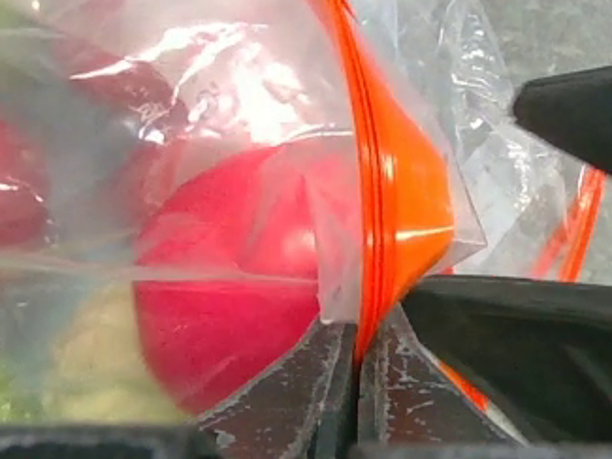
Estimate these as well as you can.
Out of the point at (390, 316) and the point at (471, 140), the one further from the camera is the point at (471, 140).
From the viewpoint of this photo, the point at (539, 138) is twenty-two centimetres away.
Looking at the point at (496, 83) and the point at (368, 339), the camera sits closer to the point at (368, 339).
